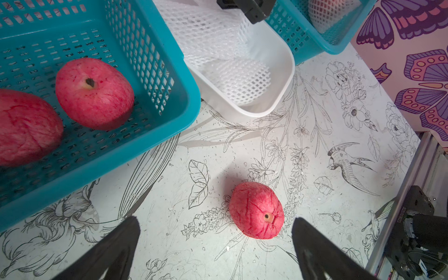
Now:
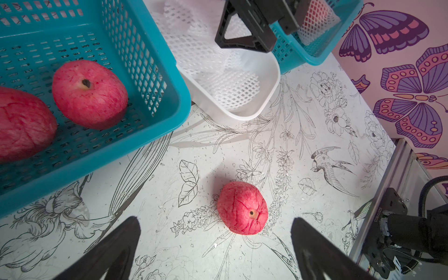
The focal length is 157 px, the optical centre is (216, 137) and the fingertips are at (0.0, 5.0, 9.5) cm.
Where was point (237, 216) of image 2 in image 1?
[252, 220]
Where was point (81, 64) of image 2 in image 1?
[84, 62]
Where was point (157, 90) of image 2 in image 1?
[164, 88]
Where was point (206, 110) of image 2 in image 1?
[215, 107]
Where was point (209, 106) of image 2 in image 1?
[219, 102]
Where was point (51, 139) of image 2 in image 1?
[57, 141]
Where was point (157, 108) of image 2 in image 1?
[164, 106]
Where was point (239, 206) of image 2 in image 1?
[253, 209]
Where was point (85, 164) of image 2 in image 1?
[94, 167]
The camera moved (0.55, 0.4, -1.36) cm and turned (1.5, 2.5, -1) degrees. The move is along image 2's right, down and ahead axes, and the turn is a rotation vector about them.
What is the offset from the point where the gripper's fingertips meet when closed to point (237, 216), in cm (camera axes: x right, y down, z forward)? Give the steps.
In image 1: (252, 220)
Lens distortion: small
With the camera's turn undone = (252, 220) rotated by (-1.5, -2.5, 1) degrees = (244, 225)
Disparity in y = 225 - 216 = 9 px, too small to triangulate
Depth by eye: about 20.5 cm
Right of the camera: about 2.8 cm
Down from the camera: about 9.7 cm
Offset = (right, down, depth) - fingertips = (2.8, 9.7, 20.5) - (0.0, 5.0, 9.5) = (2.8, 4.7, 11.0) cm
Would closing now pinch that exact spot? no
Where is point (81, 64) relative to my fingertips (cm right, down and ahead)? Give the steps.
In image 1: (84, 62)
Lens distortion: small
With the camera's turn undone = (84, 62) rotated by (-1.5, -2.5, 1) degrees = (75, 62)
Disparity in x = 75 - 81 = -6 px, too small to triangulate
Depth by eye: about 16.9 cm
Right of the camera: about -14.6 cm
Down from the camera: about -7.3 cm
Offset = (right, down, depth) - fingertips = (-14.6, -7.3, 16.9) - (0.0, 5.0, 9.5) = (-14.6, -12.3, 7.4) cm
Would closing now pinch that exact spot? no
